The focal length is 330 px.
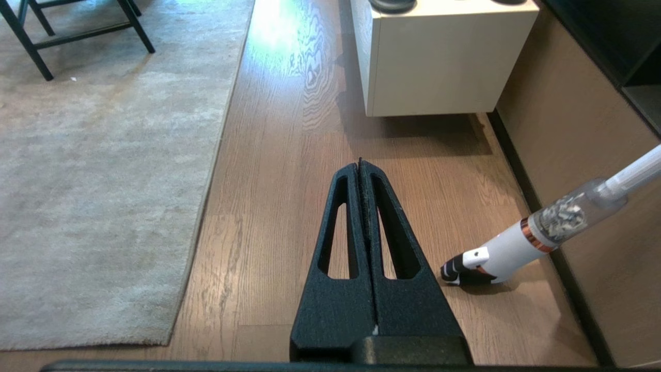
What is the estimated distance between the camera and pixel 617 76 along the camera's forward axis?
0.60m

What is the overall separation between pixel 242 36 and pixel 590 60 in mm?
1294

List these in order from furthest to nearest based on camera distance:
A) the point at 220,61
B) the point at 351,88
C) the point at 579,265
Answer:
the point at 220,61 → the point at 351,88 → the point at 579,265

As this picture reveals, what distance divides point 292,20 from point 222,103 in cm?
63.2

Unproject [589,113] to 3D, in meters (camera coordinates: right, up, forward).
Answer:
(0.537, 0.138, 0.671)

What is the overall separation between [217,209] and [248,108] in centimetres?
42.8

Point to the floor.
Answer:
(268, 206)

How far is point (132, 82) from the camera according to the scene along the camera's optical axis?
1.29 meters

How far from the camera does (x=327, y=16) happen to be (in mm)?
1579

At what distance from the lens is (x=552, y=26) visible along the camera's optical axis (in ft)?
2.55

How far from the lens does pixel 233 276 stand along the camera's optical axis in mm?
813

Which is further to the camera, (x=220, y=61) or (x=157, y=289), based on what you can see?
(x=220, y=61)

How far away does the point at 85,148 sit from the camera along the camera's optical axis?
42.52 inches

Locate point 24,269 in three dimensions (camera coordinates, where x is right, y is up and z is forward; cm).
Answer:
(-76.8, -22.6, 83.1)

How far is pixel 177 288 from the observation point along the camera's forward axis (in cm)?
78.9

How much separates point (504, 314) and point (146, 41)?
62.62 inches

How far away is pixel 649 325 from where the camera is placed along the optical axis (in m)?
0.55

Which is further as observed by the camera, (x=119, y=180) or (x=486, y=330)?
(x=119, y=180)
